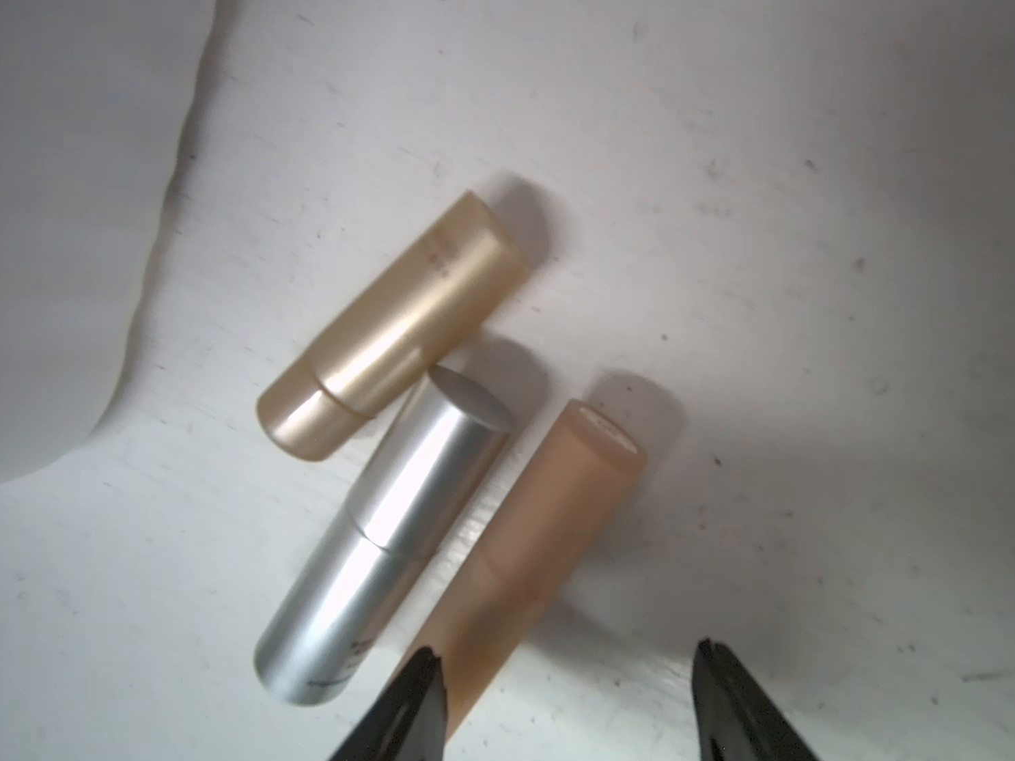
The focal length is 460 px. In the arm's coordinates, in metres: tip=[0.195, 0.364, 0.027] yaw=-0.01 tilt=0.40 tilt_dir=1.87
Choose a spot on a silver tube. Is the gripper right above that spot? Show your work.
Silver tube: pixel (440, 445)
Spot straight below the gripper: (581, 620)
Error right in the image ~ -0.026 m
Error up in the image ~ 0.044 m
Image right, in the arm's axes = (cos(yaw), sin(yaw)) = (cos(-0.01), sin(-0.01)) = (1.000, -0.010)
Image up, in the arm's axes = (-sin(yaw), cos(yaw)) = (0.010, 1.000)
Move = error right * image right + error up * image up = -0.026 * (1.000, -0.010) + 0.044 * (0.010, 1.000) = (-0.026, 0.044) m
Goal = tip + move = (0.195, 0.364) + (-0.026, 0.044) = (0.169, 0.408) m
Length of the move = sqrt((-0.026)**2 + 0.044**2) = 0.051 m
Lined up (within 0.02 m)? 0.051 >= 0.02, so no
